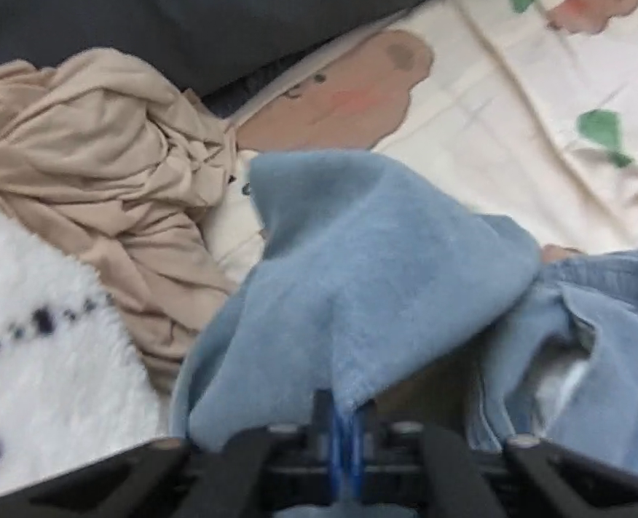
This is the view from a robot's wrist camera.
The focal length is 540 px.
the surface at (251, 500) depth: 8 centimetres
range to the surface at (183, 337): 32 centimetres
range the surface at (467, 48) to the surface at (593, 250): 23 centimetres
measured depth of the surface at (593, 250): 39 centimetres
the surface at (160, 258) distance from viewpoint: 33 centimetres
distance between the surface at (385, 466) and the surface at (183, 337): 25 centimetres
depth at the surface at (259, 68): 46 centimetres
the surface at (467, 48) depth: 48 centimetres
